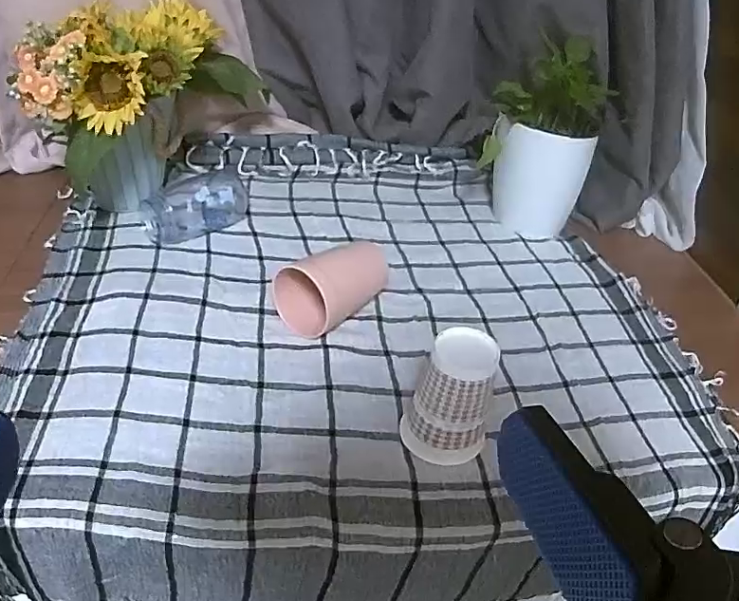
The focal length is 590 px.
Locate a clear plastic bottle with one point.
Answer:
(196, 205)

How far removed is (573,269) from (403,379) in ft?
1.064

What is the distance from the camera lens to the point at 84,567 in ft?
1.244

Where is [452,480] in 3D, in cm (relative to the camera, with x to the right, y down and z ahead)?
(6.9, 14.2, 44.6)

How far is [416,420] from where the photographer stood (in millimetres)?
460

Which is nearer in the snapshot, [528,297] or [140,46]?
[140,46]

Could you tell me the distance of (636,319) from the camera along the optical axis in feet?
2.141

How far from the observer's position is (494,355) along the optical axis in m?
0.436

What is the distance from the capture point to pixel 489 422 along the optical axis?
19.81 inches

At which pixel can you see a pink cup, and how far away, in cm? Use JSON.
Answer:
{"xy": [329, 286], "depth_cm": 53.6}

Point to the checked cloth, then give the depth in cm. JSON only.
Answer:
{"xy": [171, 409], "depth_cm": 46.3}

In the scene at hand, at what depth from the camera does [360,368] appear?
54.1 cm

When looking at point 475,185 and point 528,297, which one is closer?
point 528,297

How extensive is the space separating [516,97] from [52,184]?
0.670 m

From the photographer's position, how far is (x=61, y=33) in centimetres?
53.5

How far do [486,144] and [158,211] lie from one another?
418mm

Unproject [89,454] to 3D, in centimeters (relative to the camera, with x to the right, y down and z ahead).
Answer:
(-21.4, 12.6, 40.9)

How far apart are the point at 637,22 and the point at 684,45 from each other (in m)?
0.083

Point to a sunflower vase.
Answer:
[119, 162]

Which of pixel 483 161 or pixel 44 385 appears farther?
pixel 483 161

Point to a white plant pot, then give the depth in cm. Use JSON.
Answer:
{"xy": [543, 177], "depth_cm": 73.1}

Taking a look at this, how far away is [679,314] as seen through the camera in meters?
0.684
